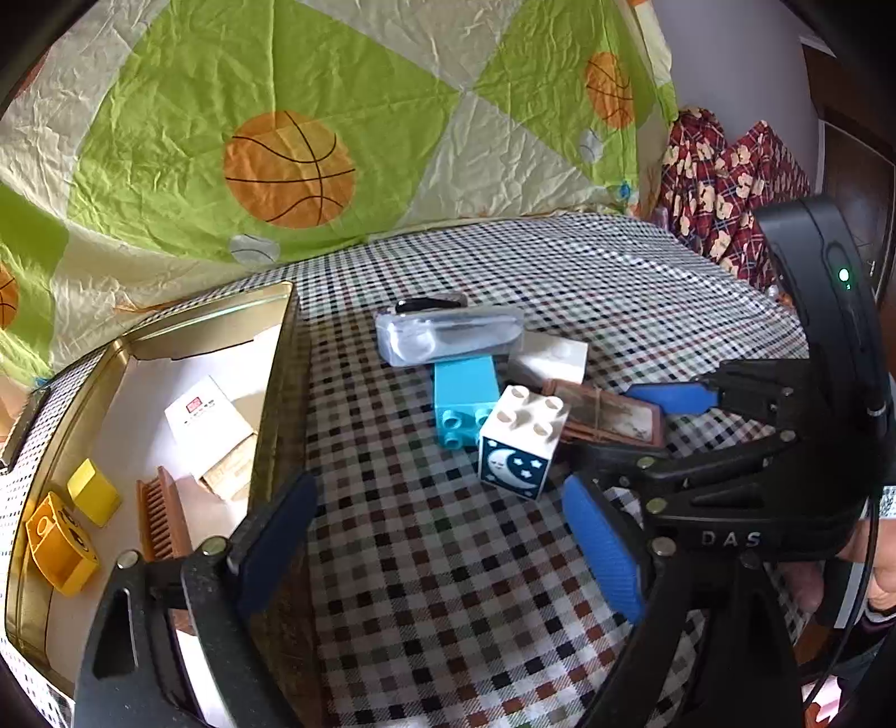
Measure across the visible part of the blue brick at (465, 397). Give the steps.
Physical span ≈ 4.5 cm
Edges: (460, 359), (473, 446)
Apparent span = √((473 − 460)² + (446 − 359)²) = 88 px
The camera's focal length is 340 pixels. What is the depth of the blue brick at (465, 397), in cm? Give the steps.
Depth = focal length × physical span ÷ apparent span = 340 × 4.5 ÷ 88 = 17.4 cm
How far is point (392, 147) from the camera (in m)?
0.34
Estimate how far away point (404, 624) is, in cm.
10.7
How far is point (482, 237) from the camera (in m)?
0.43
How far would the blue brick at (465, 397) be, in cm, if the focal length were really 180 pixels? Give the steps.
Depth = focal length × physical span ÷ apparent span = 180 × 4.5 ÷ 88 = 9.2 cm
